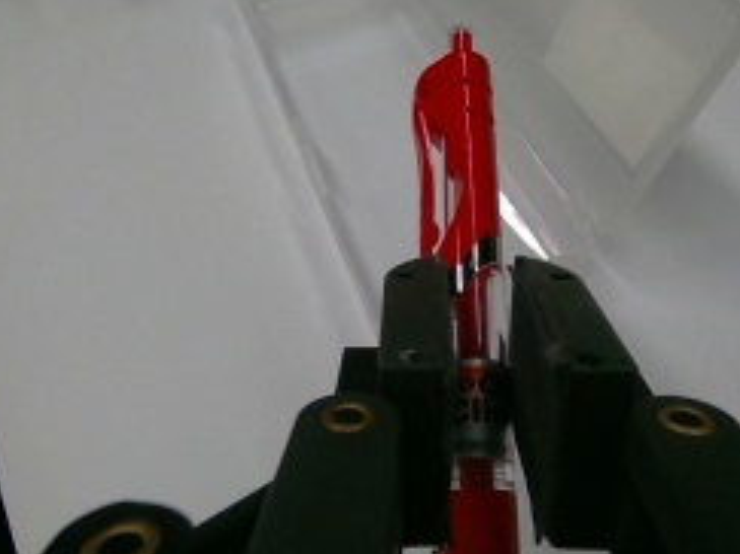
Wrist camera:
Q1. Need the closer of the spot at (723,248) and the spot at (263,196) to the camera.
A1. the spot at (723,248)

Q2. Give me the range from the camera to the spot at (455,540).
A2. 8.5 centimeters

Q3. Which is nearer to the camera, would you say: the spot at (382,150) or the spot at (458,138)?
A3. the spot at (458,138)

